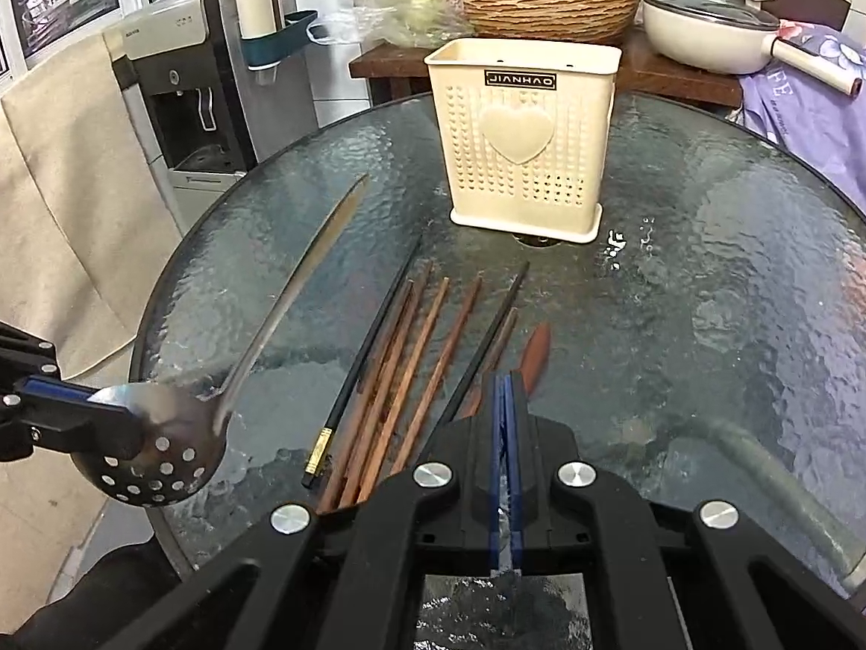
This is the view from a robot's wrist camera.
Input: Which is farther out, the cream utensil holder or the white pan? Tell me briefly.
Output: Probably the white pan.
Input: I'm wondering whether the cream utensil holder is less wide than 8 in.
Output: yep
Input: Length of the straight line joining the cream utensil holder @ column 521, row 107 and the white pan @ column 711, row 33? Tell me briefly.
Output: Around 22.8 in, point to point.
